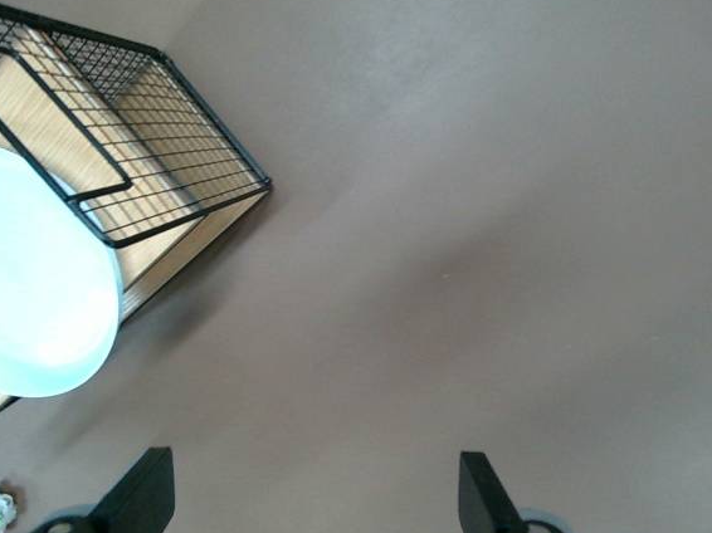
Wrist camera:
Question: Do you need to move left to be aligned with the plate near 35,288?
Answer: Yes.

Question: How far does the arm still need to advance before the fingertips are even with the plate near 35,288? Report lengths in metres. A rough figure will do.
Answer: About 0.20 metres.

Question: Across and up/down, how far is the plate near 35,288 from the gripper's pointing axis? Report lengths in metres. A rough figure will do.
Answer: Left 0.22 metres, up 0.03 metres.

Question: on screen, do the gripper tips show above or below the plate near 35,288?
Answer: Below.

